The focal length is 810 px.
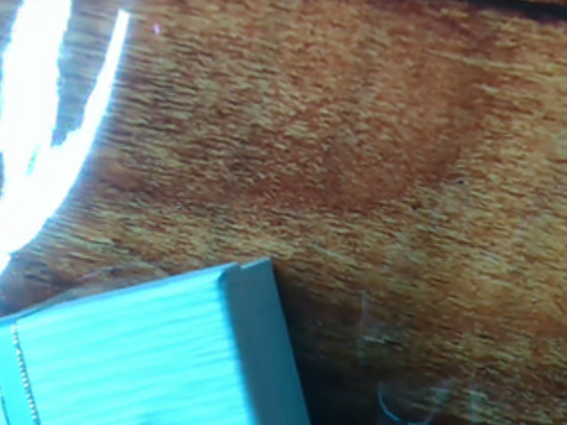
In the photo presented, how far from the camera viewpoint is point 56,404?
25.4 cm

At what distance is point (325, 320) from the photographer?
1.037 ft

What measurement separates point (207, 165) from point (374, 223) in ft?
0.24

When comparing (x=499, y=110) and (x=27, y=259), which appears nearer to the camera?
(x=499, y=110)

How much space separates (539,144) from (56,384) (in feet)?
0.60

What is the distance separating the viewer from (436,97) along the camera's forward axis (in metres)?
0.30

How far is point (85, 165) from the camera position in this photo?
0.34m

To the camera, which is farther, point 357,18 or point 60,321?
point 357,18

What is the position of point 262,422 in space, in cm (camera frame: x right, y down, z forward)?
(-0.6, 6.6, 25.3)

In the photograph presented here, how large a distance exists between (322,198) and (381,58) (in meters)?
0.06

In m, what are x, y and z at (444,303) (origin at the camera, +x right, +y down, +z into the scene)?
(0.060, 0.034, 0.302)

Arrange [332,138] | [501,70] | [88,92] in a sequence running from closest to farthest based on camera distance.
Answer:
1. [501,70]
2. [332,138]
3. [88,92]

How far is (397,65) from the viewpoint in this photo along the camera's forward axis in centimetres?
30.1

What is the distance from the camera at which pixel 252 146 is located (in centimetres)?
32.1

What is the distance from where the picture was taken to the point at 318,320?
12.48 inches

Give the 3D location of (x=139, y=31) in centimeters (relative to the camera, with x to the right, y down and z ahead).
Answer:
(-5.8, -7.3, 33.1)

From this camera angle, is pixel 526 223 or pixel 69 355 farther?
pixel 526 223

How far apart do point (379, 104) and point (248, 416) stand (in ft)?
0.41

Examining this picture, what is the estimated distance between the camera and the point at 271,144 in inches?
12.52

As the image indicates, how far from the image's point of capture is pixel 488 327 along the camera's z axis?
297 mm

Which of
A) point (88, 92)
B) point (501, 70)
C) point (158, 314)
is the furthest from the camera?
point (88, 92)

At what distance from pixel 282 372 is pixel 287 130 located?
0.09 meters

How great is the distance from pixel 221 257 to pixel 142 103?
0.07 m
